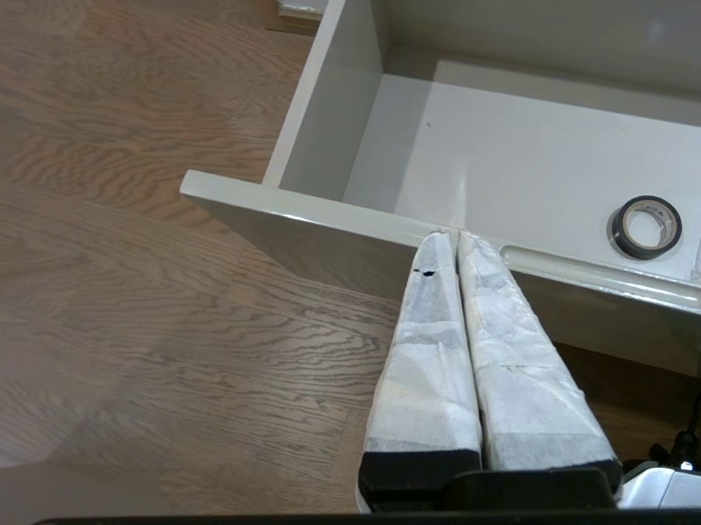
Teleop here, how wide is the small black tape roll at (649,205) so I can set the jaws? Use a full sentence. Side to side, the width of the small black tape roll at (649,205) is about 2.8 in.
